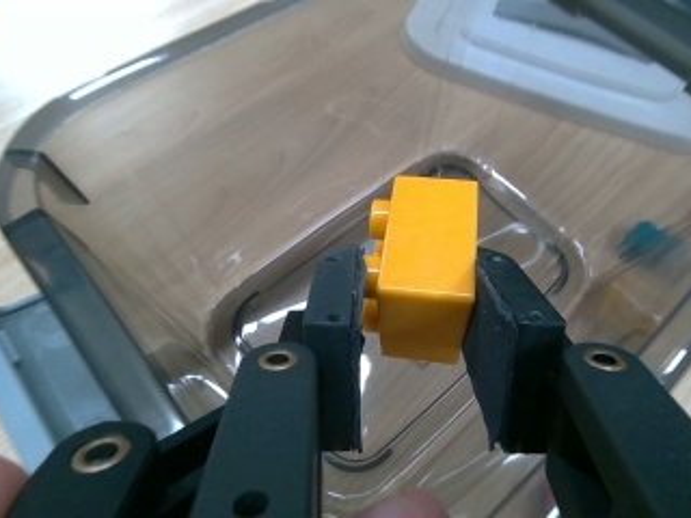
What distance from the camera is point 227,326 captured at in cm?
23.8

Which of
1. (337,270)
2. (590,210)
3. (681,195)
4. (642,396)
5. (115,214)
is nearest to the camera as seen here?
(642,396)

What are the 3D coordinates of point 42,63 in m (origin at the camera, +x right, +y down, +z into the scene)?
(-0.205, -0.132, 0.327)

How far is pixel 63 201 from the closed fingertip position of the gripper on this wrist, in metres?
0.101

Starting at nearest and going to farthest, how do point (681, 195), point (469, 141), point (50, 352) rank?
1. point (50, 352)
2. point (681, 195)
3. point (469, 141)

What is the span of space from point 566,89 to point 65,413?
9.70 inches

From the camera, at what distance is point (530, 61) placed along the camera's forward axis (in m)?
0.235

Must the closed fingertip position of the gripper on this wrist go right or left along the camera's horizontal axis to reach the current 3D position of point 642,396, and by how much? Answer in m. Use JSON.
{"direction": "right", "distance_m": 0.023}

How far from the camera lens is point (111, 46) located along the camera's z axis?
1.105 feet

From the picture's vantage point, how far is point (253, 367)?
0.069 m

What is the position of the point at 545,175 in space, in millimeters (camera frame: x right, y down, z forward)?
(122, -51, 279)

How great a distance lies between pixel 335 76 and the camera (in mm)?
202

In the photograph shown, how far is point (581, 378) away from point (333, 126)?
18.3 centimetres

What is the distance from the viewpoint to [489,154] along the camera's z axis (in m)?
0.298

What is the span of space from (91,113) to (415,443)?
183 mm

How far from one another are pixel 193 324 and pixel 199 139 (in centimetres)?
9.9

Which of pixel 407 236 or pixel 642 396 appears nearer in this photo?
pixel 642 396

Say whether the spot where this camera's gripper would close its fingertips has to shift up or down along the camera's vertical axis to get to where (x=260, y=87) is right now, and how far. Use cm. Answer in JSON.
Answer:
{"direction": "up", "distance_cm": 7.2}

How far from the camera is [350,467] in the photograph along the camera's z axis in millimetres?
210

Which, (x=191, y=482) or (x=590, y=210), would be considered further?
(x=590, y=210)

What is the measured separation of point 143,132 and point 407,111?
0.146m

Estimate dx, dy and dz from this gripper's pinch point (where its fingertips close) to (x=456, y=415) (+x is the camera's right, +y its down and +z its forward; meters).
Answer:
(0.037, 0.068, 0.109)

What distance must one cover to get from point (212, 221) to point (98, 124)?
0.233 feet

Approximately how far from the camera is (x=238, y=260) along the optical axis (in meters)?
0.242

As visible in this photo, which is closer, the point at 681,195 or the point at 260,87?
the point at 260,87

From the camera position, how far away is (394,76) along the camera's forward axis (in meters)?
0.228

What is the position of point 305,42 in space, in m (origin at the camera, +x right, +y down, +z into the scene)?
(-0.015, -0.082, 0.178)
